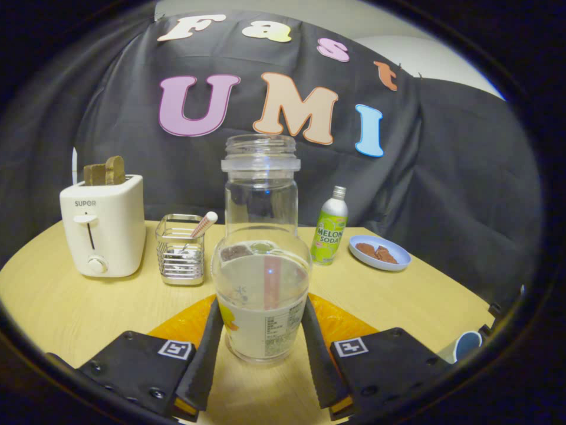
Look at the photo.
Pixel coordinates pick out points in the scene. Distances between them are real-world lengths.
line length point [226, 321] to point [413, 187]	120 cm
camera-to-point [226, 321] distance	11 cm
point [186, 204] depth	63 cm
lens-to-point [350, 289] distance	34 cm
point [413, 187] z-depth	95 cm
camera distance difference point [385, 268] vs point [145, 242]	6 cm
